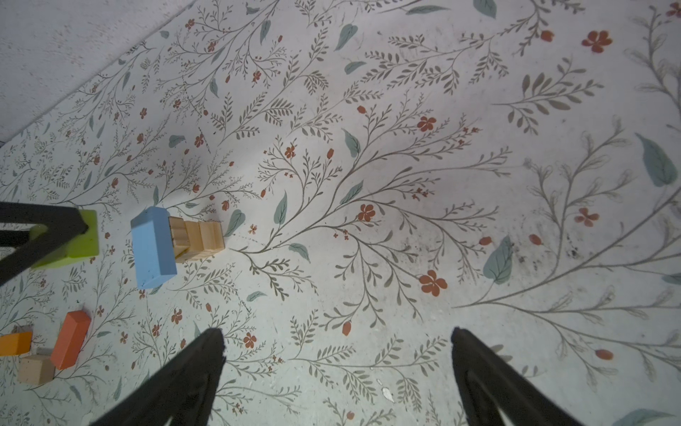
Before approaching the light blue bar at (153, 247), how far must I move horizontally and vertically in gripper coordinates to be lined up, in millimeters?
Left: 152 mm and down: 30 mm.
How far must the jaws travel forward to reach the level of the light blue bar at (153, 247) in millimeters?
103 mm.
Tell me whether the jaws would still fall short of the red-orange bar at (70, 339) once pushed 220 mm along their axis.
No.
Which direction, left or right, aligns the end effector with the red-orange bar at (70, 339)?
Left.
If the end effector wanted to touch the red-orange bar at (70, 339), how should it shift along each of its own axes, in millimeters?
Left: 346 mm, down: 195 mm and forward: 146 mm.
